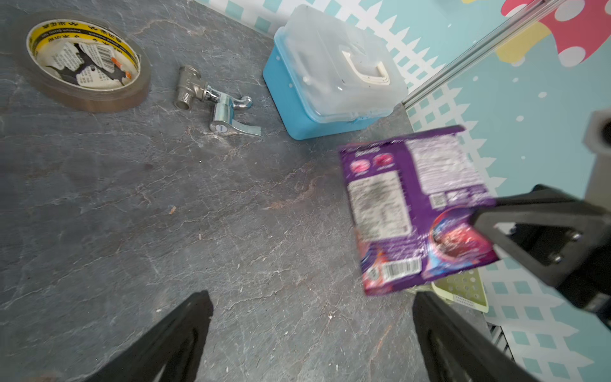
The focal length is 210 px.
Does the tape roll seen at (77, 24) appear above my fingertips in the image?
Yes.
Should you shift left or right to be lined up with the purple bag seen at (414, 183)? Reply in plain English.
The purple bag is positioned to the gripper's right.
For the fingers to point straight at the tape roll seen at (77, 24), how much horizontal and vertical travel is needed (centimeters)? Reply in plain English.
The in-plane displacement between the gripper axis and the tape roll amounts to 24.1 cm left and 12.7 cm up.
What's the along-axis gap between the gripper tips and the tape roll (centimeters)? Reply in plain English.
The gripper's remaining advance to be level with the tape roll is 20.7 cm.
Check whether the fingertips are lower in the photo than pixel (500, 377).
No.
